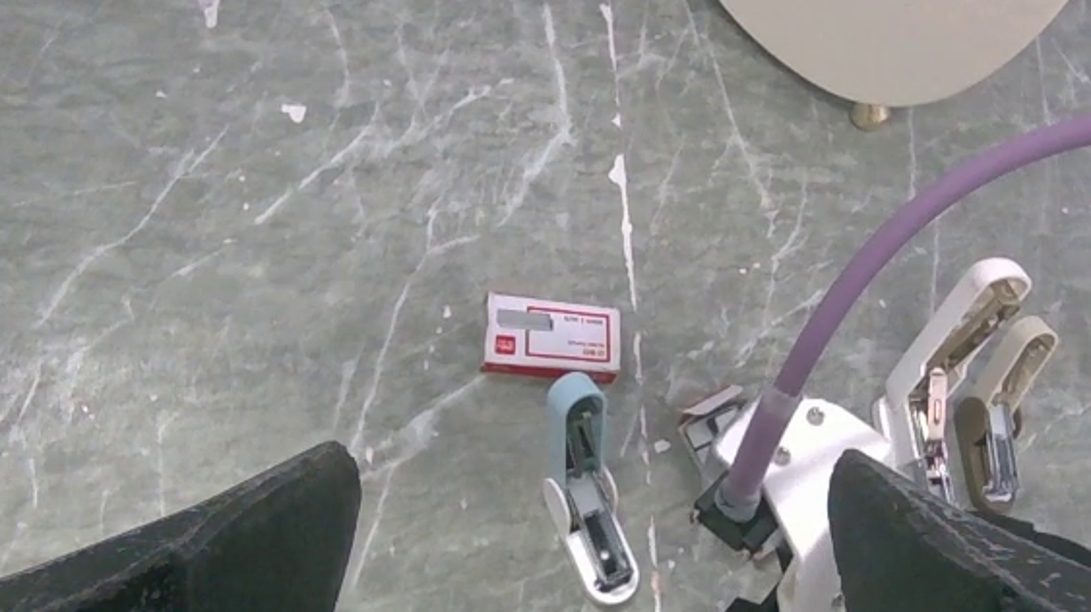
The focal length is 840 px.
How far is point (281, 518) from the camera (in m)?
0.116
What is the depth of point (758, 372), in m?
0.468
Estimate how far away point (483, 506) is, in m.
0.395
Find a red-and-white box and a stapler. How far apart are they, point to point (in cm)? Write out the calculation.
Red-and-white box: pixel (549, 339), depth ≈ 41.9 cm
Stapler: pixel (576, 487), depth ≈ 39.2 cm
Offset in the image plane ≈ 7.1 cm
Depth offset = 41.9 − 39.2 = 2.7 cm
Straight-line distance = √(offset in the image plane² + depth offset²) = √(7.1² + 2.7²) = 7.6 cm
